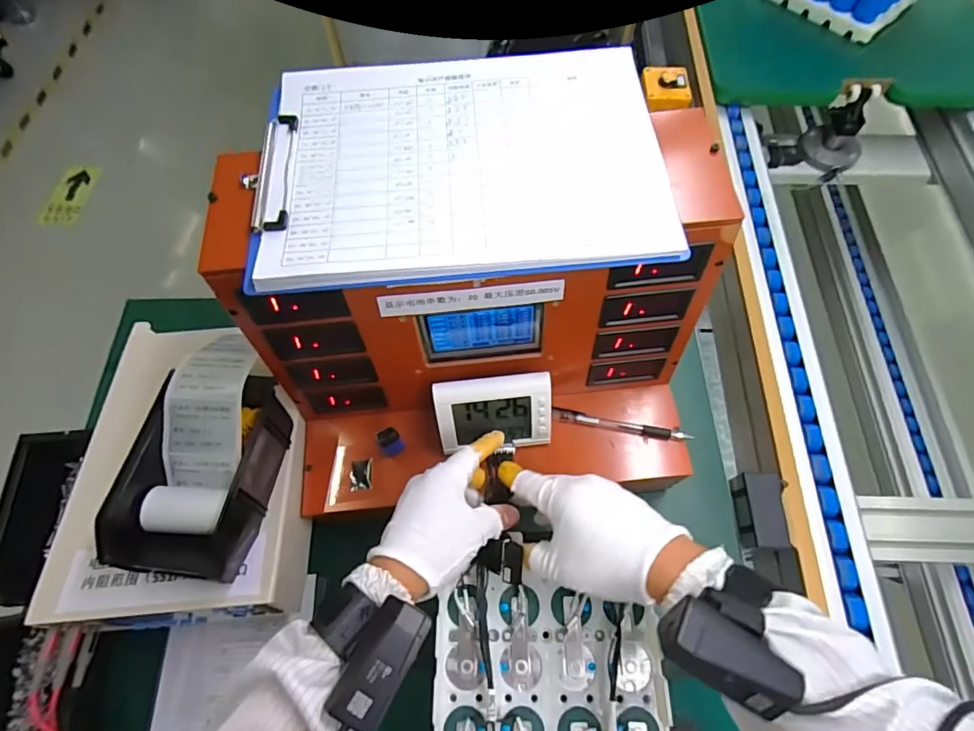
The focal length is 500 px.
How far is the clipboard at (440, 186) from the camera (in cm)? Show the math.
Endpoints: (256, 192), (663, 161)
Actual size ≈ 32.0 cm
Apparent size = sqrt((663 - 256)^2 + (192 - 161)^2) = 408 px
Depth = focal length * actual size / apparent size = 500 * 32.0 / 408 = 39.2 cm
